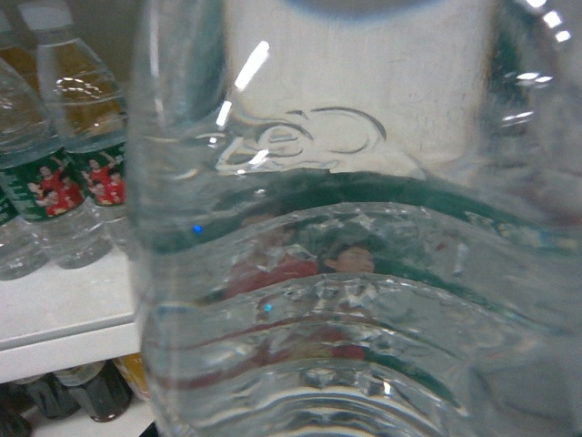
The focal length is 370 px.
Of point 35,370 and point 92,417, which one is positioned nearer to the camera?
point 35,370

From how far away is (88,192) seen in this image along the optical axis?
338mm

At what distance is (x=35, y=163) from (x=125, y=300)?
0.14m

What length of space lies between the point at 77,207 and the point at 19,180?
0.168 ft

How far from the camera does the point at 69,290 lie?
13.58 inches

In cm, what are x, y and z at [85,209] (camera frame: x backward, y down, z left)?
(-35.3, -1.7, 20.6)

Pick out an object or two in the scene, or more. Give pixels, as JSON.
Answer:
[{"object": "water bottle", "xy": [345, 274]}]

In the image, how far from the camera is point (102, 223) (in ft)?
1.20

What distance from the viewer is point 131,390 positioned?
0.56 m

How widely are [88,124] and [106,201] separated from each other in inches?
2.79

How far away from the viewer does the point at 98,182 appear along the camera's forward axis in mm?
322

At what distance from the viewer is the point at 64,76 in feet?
0.94

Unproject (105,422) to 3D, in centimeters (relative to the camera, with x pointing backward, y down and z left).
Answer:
(-53.9, 29.3, 28.4)

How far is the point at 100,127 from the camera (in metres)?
0.30

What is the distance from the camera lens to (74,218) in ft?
1.14

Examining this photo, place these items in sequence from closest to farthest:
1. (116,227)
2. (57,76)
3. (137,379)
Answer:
(57,76)
(116,227)
(137,379)

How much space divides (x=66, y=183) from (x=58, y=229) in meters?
0.05

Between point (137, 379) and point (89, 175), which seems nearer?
point (89, 175)
